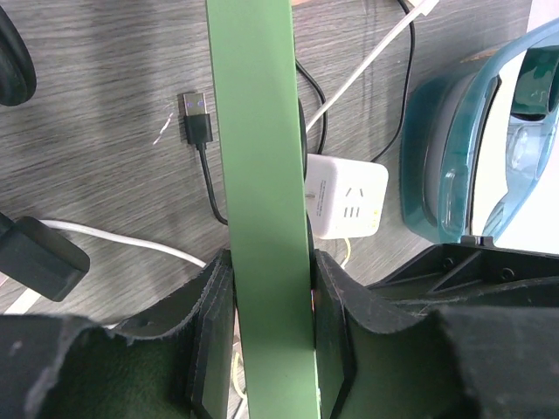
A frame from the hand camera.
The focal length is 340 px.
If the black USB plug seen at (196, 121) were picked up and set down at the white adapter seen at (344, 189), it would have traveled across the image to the right.
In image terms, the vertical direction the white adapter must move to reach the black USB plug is up.
